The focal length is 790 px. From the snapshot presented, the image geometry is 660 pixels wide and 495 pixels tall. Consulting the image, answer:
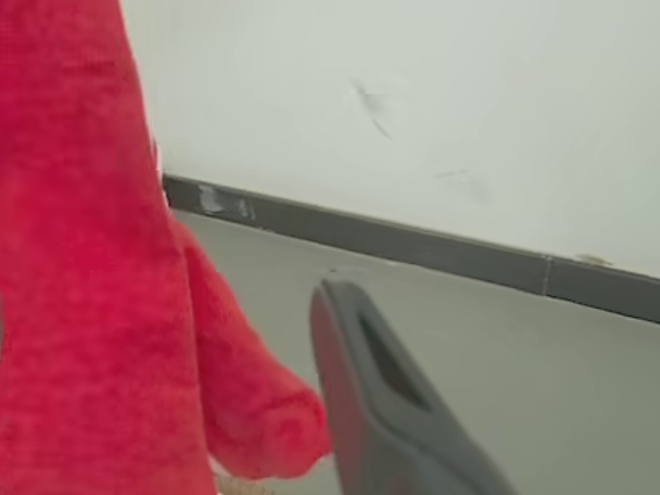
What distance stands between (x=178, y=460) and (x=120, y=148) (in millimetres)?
59

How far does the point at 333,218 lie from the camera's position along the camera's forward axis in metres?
0.81

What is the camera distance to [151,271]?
13.8 cm

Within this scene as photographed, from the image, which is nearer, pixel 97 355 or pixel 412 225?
pixel 97 355

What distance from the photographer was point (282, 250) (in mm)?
831

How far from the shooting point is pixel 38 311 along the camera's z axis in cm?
13.7

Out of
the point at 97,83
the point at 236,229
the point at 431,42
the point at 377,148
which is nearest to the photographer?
the point at 97,83

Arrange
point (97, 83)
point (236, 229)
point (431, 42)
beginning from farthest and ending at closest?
point (236, 229) → point (431, 42) → point (97, 83)

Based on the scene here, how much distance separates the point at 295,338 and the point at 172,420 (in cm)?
59.0

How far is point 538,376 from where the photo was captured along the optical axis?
68.8cm

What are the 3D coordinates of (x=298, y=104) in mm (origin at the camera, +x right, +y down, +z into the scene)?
(-31, -131, 745)

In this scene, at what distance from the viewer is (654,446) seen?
2.084ft

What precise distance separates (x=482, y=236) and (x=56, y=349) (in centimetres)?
63.8

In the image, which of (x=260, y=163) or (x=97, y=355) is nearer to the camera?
(x=97, y=355)

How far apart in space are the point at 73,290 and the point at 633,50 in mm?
540

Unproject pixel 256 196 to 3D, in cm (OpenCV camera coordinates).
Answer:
(-7.7, -5.4, 84.0)

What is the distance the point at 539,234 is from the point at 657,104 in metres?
0.15

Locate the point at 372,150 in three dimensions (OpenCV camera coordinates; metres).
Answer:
(0.035, -0.086, 0.742)

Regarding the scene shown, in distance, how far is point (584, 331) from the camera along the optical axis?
0.72 meters

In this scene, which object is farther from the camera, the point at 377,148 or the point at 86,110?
the point at 377,148

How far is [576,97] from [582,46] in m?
0.04

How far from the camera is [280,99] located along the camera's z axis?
0.75 metres

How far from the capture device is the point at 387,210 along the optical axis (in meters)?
0.78
